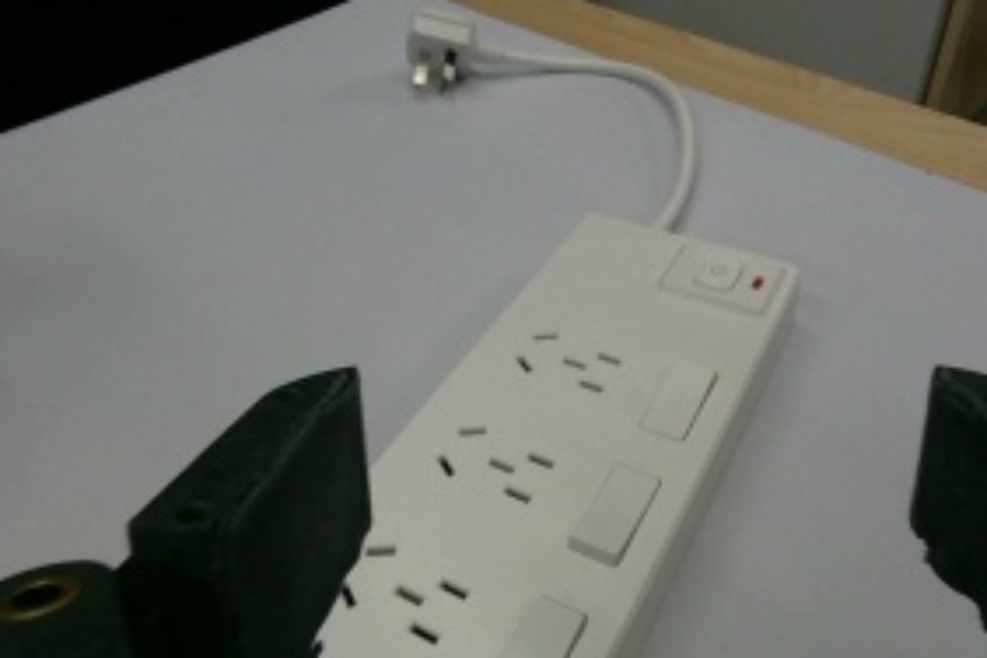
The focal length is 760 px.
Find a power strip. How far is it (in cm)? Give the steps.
Pixel: (544, 477)
Opposite edges: (387, 455), (663, 584)
Size in the image = sqrt((663 - 387)^2 + (584 - 455)^2) = 305 px
Physical size ≈ 8.5 cm
Distance = focal length * physical size / size in the image = 760 * 8.5 / 305 = 21.2 cm
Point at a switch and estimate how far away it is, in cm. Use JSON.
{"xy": [537, 649], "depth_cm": 17.5}
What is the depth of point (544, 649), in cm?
17.5
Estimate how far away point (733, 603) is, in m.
0.207
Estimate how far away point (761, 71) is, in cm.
47.3
